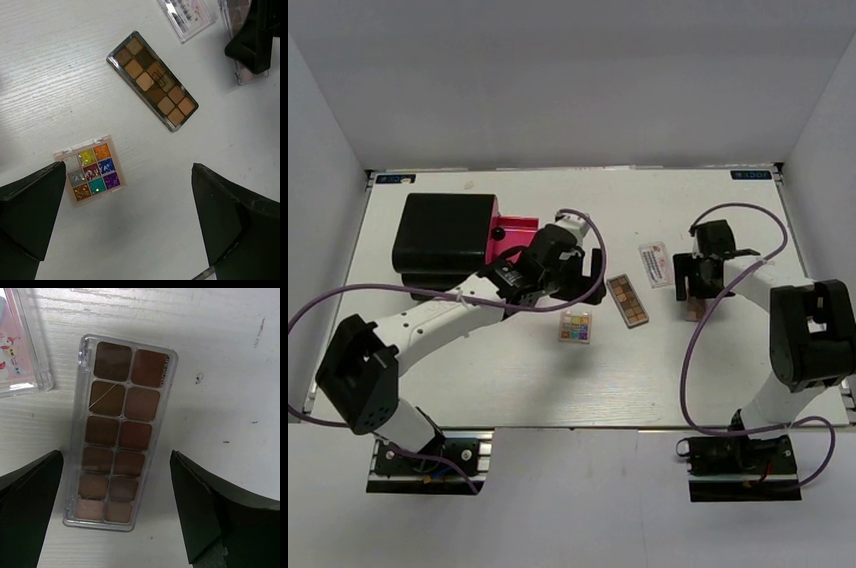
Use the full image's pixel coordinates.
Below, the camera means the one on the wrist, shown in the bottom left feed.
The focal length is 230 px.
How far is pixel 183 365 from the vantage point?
0.443ft

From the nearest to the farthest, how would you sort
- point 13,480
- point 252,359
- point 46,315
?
point 13,480 → point 46,315 → point 252,359

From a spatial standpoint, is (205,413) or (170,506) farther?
(170,506)

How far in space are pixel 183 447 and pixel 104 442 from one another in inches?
2.10

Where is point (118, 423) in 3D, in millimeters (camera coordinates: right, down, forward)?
(-14, -3, 143)

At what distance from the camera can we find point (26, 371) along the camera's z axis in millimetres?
125

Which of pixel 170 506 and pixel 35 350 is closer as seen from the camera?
pixel 35 350

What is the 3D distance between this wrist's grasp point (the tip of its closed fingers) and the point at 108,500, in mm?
38

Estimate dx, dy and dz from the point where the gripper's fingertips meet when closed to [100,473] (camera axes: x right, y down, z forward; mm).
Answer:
(-12, 13, 7)

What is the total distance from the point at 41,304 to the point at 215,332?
94mm

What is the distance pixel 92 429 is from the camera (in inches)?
5.61

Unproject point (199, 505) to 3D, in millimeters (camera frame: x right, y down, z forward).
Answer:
(24, 32, 95)

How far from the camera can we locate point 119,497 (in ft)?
0.543

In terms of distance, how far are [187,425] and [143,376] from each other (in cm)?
4.4

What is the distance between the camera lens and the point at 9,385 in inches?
4.98

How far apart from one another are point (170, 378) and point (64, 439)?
3.00 inches

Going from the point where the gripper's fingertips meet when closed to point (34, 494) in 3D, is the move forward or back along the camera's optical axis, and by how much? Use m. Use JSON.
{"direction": "back", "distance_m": 0.046}

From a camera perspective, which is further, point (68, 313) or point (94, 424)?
point (94, 424)

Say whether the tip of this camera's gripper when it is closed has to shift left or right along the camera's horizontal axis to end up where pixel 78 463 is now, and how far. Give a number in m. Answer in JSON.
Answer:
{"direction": "left", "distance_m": 0.026}

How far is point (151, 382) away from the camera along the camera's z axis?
0.135 m

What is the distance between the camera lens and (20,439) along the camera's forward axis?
0.460ft

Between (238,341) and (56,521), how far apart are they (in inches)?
6.87

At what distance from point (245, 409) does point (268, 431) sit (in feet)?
0.085

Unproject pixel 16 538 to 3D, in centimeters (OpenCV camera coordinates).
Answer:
(-4.8, 4.4, 8.5)

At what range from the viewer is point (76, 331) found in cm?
12.1

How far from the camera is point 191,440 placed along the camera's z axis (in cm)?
15.6

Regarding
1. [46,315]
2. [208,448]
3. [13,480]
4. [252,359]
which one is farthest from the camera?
[208,448]
